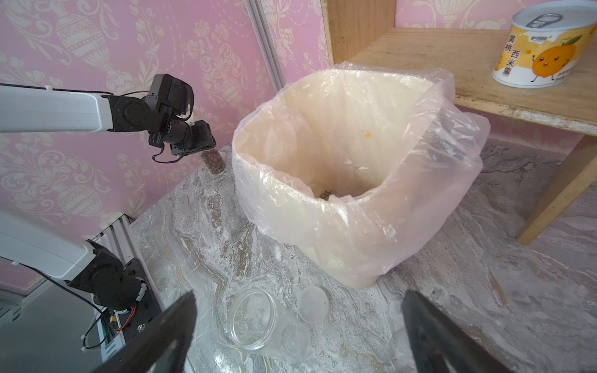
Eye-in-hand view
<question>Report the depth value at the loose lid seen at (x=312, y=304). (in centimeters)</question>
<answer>approximately 37.6 cm</answer>
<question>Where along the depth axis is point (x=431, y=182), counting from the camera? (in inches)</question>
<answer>approximately 6.6 in</answer>
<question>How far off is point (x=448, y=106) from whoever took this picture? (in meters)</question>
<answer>approximately 0.204 m</answer>
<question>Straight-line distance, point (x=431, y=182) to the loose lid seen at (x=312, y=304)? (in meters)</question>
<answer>approximately 0.297 m</answer>
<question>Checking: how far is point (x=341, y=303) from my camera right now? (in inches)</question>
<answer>approximately 14.6 in</answer>
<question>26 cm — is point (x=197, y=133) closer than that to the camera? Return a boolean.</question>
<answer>false</answer>
